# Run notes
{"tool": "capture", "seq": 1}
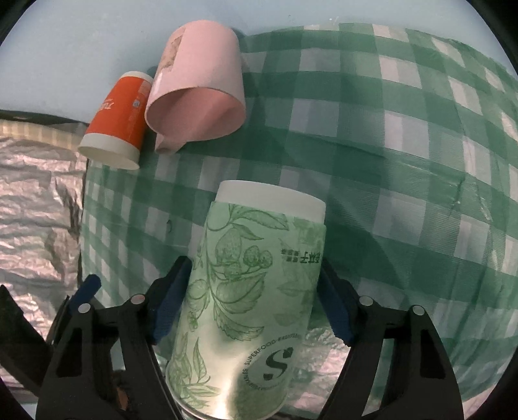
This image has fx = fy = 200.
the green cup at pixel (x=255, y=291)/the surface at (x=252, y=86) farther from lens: The surface at (x=252, y=86)
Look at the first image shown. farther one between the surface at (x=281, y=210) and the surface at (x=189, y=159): The surface at (x=189, y=159)
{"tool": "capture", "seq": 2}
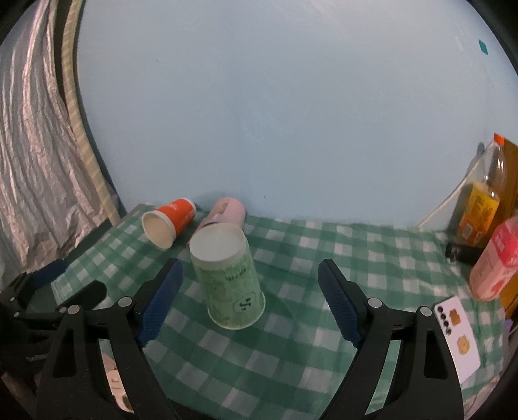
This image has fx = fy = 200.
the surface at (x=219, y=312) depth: 22 cm
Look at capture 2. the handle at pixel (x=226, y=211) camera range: 36 cm
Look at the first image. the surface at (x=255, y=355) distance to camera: 7 cm
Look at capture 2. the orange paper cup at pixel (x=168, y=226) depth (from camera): 35 cm
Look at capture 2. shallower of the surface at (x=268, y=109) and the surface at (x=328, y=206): The surface at (x=268, y=109)
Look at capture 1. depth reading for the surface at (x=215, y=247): 8 cm
